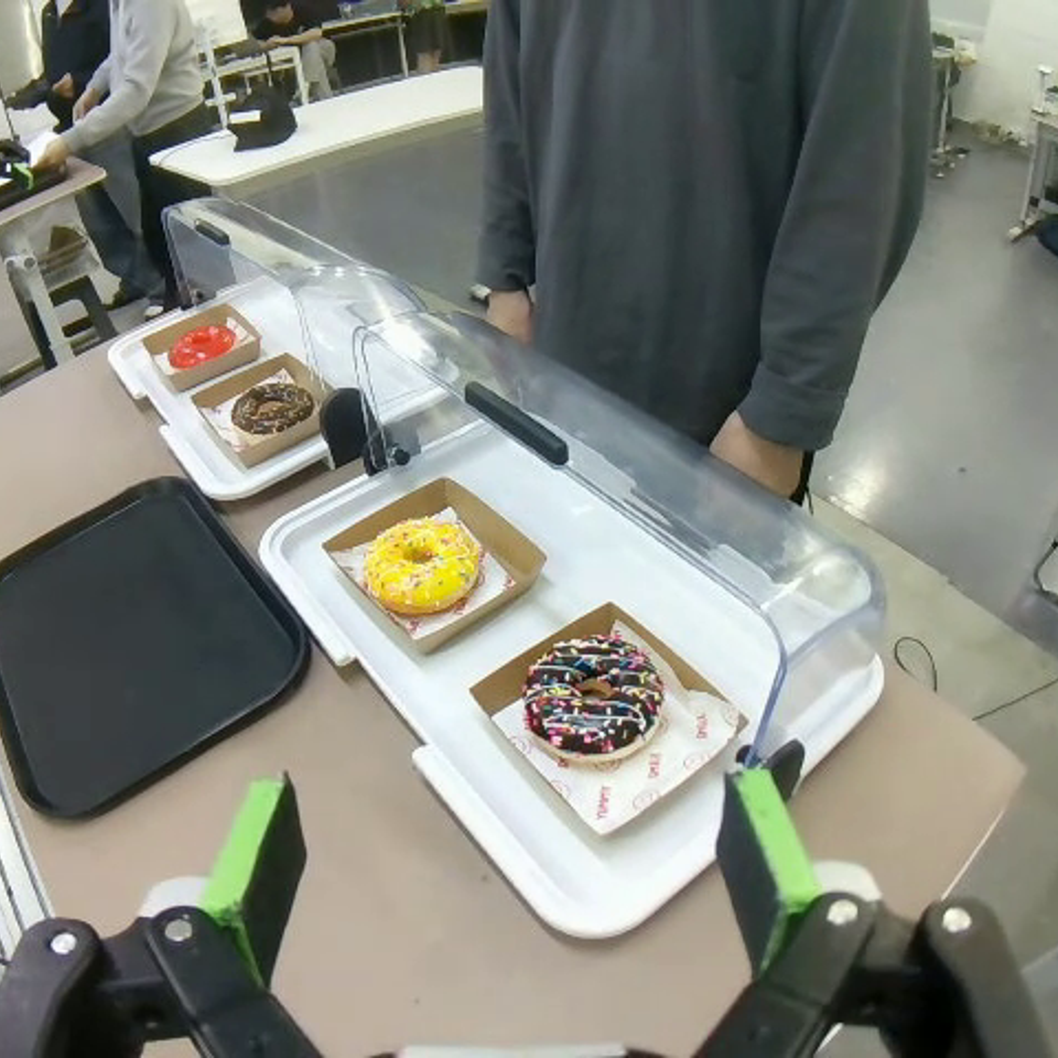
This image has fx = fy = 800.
- How wide does the yellow-glazed donut measure? I need it in metres.
= 0.090
- What's the z-distance of the yellow-glazed donut from the camera? I need it in metres.
= 0.618
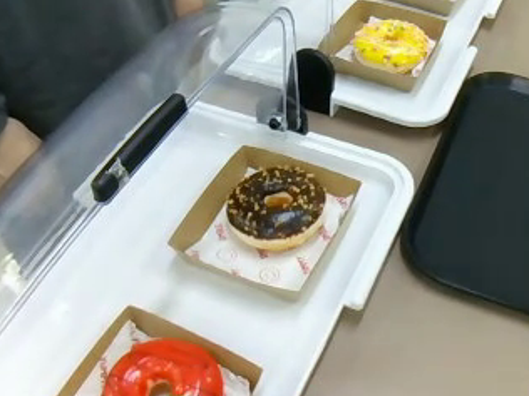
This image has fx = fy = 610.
- How wide does the yellow donut seen at (390, 44) measure? I need it in metres.
= 0.093
- What's the z-distance of the yellow donut seen at (390, 44) from the camera? I need it in metres.
= 0.733
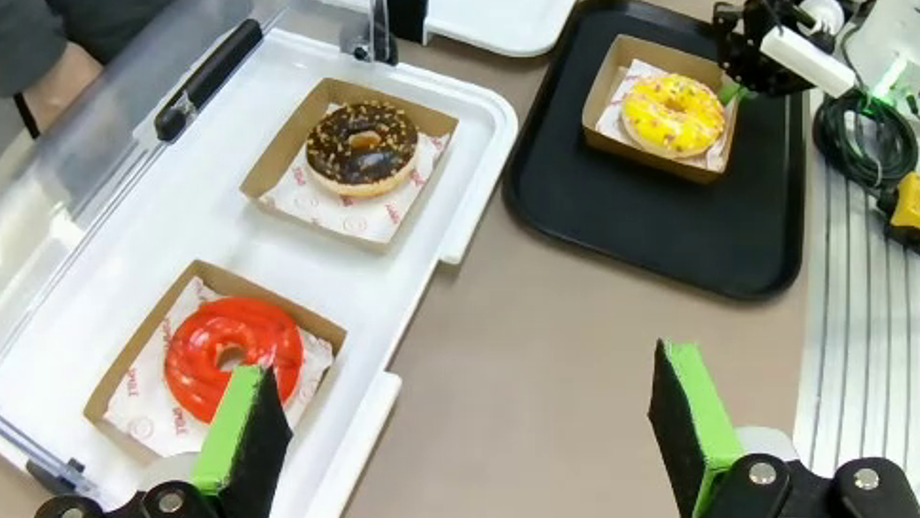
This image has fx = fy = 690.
- What's the z-distance of the white tray seen at (186, 211) from the camera? I need it in metres.
= 0.537
